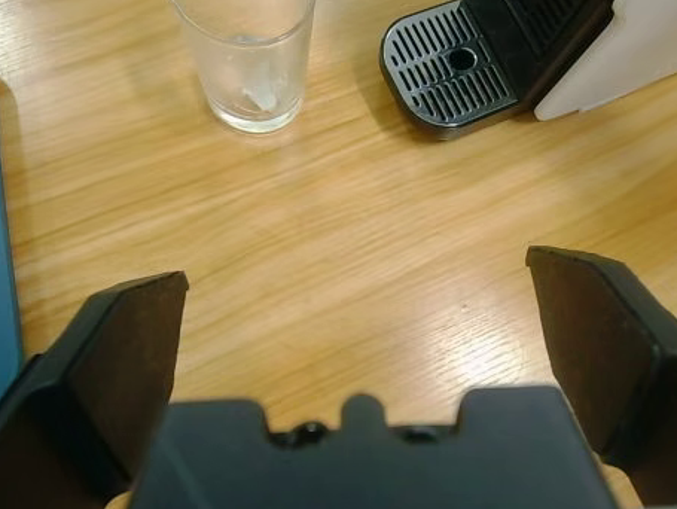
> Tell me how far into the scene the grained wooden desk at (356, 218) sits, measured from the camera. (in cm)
29.7 centimeters, roughly.
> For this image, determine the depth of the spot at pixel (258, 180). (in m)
Estimated at 0.296 meters.
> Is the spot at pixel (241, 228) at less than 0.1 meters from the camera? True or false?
false
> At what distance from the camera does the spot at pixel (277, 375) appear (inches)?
Maybe 10.4 inches.
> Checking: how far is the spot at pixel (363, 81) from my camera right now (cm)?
Looks like 32.5 centimeters.
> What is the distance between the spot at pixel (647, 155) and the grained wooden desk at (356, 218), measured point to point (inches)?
My estimate is 9.1 inches.
